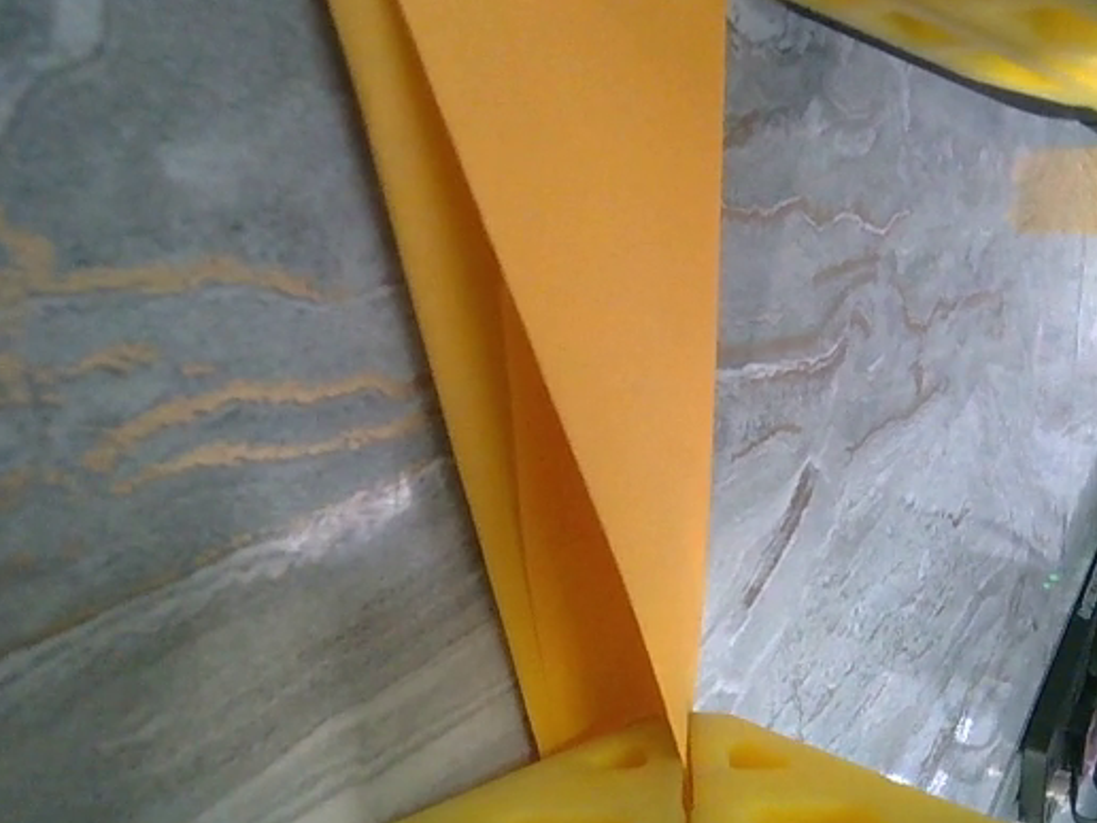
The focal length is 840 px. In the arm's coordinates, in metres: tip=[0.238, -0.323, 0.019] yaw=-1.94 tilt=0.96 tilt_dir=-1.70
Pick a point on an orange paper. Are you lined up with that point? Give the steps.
Orange paper: at (538, 75)
Where the gripper would land if lowered vertically: (628, 738)
Gap right in the picture ≈ -0.014 m
Gap up in the picture ≈ 0.070 m
Picture right, in the arm's axes = (cos(yaw), sin(yaw)) = (cos(-1.94), sin(-1.94)) = (-0.361, -0.933)
Picture up, in the arm's axes = (-sin(yaw), cos(yaw)) = (0.933, -0.361)
Move = gap right * picture right + gap up * picture up = -0.014 * (-0.361, -0.933) + 0.070 * (0.933, -0.361) = (0.070, -0.012) m
Goal = tip + move = (0.238, -0.323) + (0.070, -0.012) = (0.308, -0.335) m
Length of the move = sqrt(0.070^2 + (-0.012)^2) = 0.071 m
Lined up (within 0.02 m)? 0.071 >= 0.02, so no
